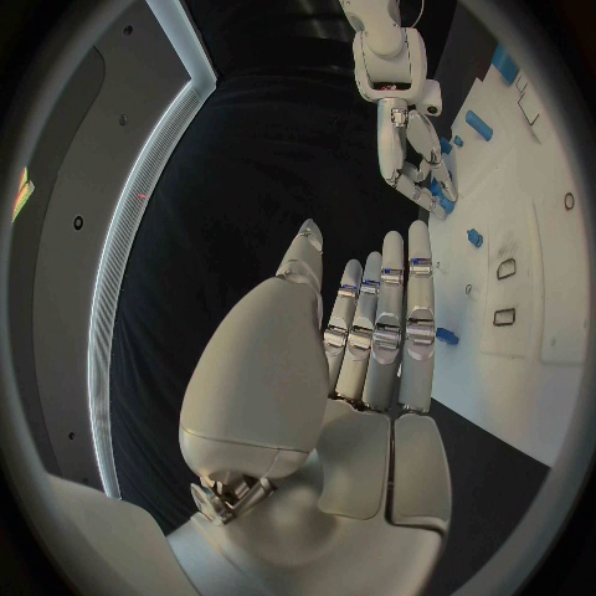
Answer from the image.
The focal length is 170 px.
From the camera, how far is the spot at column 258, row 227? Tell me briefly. 0.702 m, roughly.
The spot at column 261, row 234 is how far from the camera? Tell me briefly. 0.698 m, roughly.
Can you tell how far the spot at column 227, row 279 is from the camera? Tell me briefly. 0.729 m, roughly.
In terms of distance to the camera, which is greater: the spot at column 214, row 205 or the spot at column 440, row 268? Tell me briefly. The spot at column 214, row 205 is further.
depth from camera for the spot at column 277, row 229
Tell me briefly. About 0.685 m from the camera.
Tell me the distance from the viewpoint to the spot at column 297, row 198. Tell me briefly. About 0.678 m.
